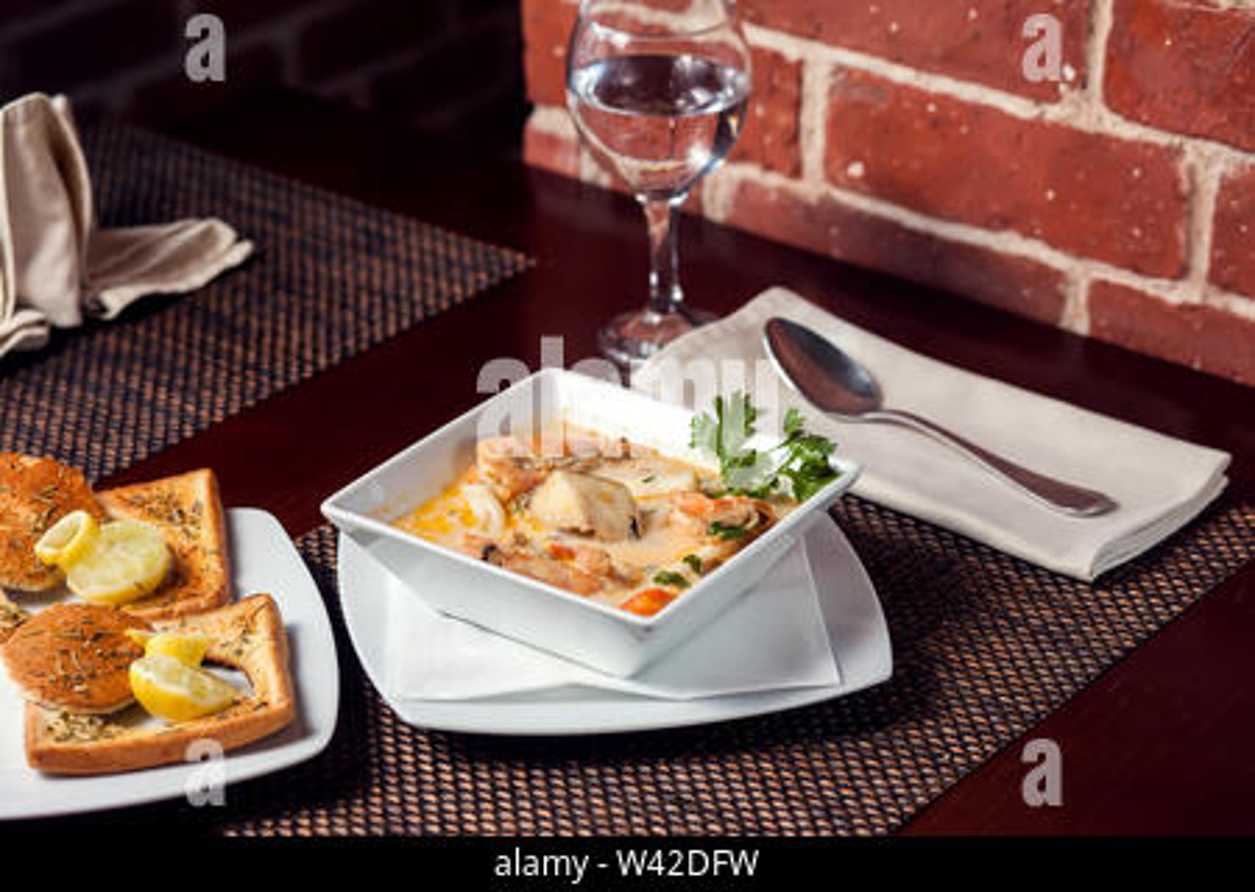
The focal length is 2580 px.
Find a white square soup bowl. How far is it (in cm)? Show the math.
Pixel: (536, 597)
Edge pixels: (324, 503), (782, 553)
Apparent size = sqrt((782 - 324)^2 + (553 - 503)^2) = 461 px
True size: about 17.4 cm
Depth = focal length * true size / apparent size = 2580 * 17.4 / 461 = 97.4 cm
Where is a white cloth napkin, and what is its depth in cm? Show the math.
Pixel: (980, 416)
Edge pixels: (673, 344), (1192, 517)
Apparent size = sqrt((1192 - 673)^2 + (517 - 344)^2) = 547 px
True size: about 23.8 cm
Depth = focal length * true size / apparent size = 2580 * 23.8 / 547 = 112.3 cm
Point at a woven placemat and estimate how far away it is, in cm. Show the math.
Pixel: (787, 759)
Edge pixels: (210, 826), (1248, 558)
Apparent size = sqrt((1248 - 210)^2 + (826 - 558)^2) = 1072 px
True size: about 40.0 cm
Depth = focal length * true size / apparent size = 2580 * 40.0 / 1072 = 96.3 cm
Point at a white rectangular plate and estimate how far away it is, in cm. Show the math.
Pixel: (626, 709)
Edge pixels: (363, 664), (888, 648)
Apparent size = sqrt((888 - 363)^2 + (664 - 648)^2) = 525 px
True size: about 20.0 cm
Depth = focal length * true size / apparent size = 2580 * 20.0 / 525 = 98.3 cm
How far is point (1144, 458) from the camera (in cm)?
112.0
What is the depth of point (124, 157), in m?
1.50
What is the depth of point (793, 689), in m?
0.96
